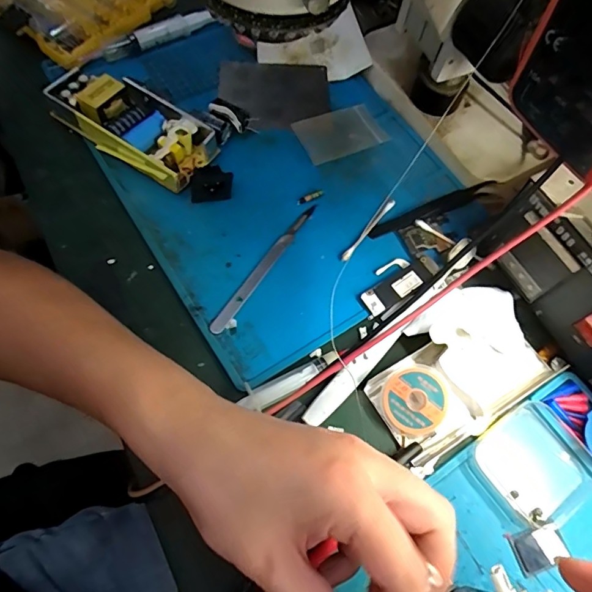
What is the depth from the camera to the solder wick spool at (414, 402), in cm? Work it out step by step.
Edges: (414, 365), (414, 438)
Physical size across the view: about 4.8 cm
Size in pixels = 438 - 365 = 73 px
Focal length: about 450 px
Depth = focal length * physical size / size in pixels = 450 * 4.8 / 73 = 29.6 cm
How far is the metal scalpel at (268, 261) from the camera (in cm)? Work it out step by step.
Edges: (314, 205), (212, 333)
Physical size across the view: about 12.1 cm
Size in pixels = sqrt((314 - 212)^2 + (333 - 205)^2) = 164 px
Depth = focal length * physical size / size in pixels = 450 * 12.1 / 164 = 33.2 cm
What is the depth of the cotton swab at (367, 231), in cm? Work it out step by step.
Edges: (393, 200), (341, 260)
Physical size across the view: about 6.3 cm
Size in pixels = sqrt((393 - 341)^2 + (260 - 200)^2) = 79 px
Depth = focal length * physical size / size in pixels = 450 * 6.3 / 79 = 35.9 cm
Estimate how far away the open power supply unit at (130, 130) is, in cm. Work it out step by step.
Edges: (55, 79), (202, 167)
Physical size across the view: about 13.9 cm
Size in pixels = sqrt((202 - 55)^2 + (167 - 79)^2) = 171 px
Depth = focal length * physical size / size in pixels = 450 * 13.9 / 171 = 36.6 cm
